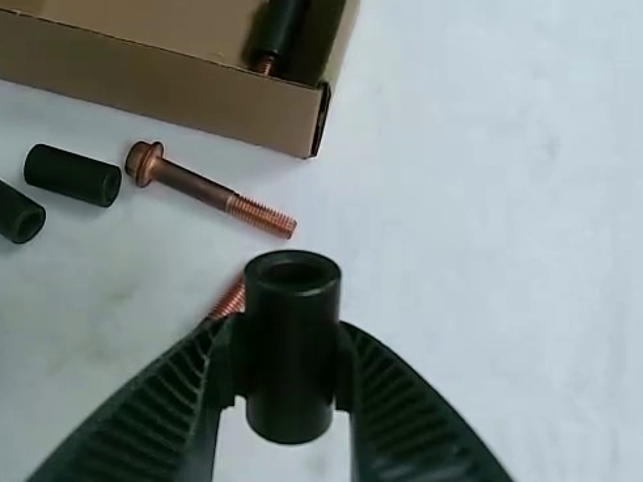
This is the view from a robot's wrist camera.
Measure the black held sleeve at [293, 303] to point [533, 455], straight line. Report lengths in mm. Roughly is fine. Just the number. 155
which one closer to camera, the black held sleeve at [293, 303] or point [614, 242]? black held sleeve at [293, 303]
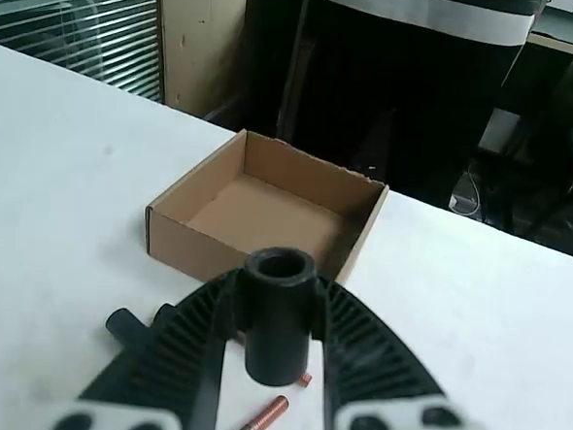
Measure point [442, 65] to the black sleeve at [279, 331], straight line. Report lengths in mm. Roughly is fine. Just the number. 785
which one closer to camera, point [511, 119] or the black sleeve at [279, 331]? black sleeve at [279, 331]
